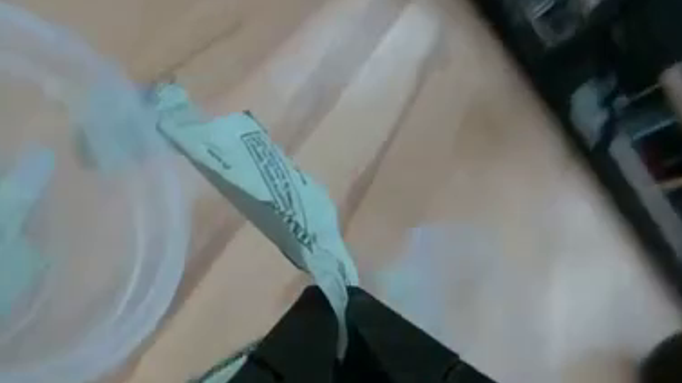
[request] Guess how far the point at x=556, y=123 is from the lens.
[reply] about 66.8 centimeters
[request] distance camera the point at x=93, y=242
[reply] about 20.1 centimeters
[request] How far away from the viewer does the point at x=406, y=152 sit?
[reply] about 39.8 centimeters
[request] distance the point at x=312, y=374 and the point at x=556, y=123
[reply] about 64.9 centimeters
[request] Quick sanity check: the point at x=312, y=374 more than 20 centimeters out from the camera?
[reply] no
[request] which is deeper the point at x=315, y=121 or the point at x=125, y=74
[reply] the point at x=315, y=121
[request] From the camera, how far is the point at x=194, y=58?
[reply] about 28.2 centimeters
